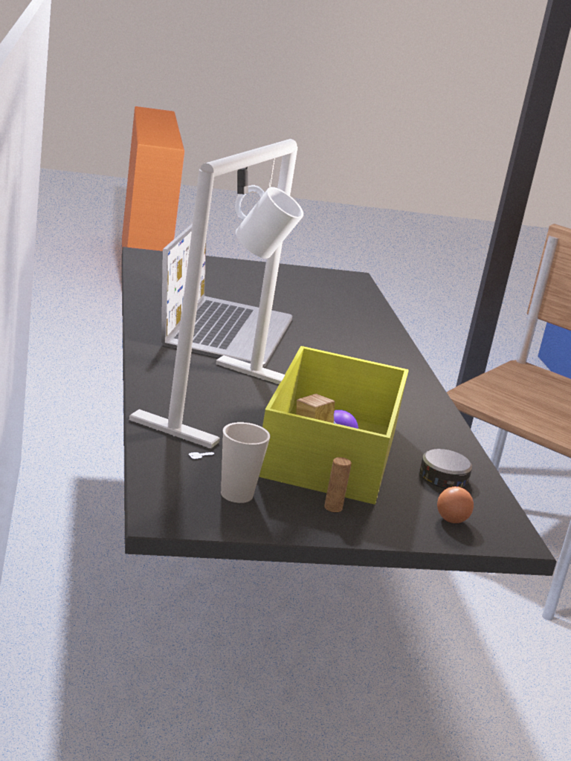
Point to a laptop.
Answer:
(213, 314)

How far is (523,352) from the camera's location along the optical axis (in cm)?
294.8

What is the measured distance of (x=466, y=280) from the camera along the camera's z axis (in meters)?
5.24

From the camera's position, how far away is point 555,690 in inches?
94.78

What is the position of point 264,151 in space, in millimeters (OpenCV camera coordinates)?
(-36, -387, 1821)

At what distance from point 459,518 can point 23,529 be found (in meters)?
1.36

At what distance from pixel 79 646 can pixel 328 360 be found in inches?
33.87

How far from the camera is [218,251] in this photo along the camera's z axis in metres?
5.04

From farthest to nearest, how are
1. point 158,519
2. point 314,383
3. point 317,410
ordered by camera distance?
point 314,383 > point 317,410 > point 158,519

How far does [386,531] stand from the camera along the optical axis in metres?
1.65

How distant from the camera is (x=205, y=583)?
257.4cm

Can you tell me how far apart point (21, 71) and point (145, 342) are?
2.024ft

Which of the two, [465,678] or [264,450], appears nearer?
[264,450]

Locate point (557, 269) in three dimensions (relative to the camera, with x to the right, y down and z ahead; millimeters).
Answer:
(720, -294, 2845)

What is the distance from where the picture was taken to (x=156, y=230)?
4197mm

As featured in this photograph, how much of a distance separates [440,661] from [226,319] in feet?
2.99

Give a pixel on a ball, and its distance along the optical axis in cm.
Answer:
(455,504), 166.9 cm

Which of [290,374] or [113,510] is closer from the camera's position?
[290,374]

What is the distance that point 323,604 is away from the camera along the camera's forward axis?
101.21 inches
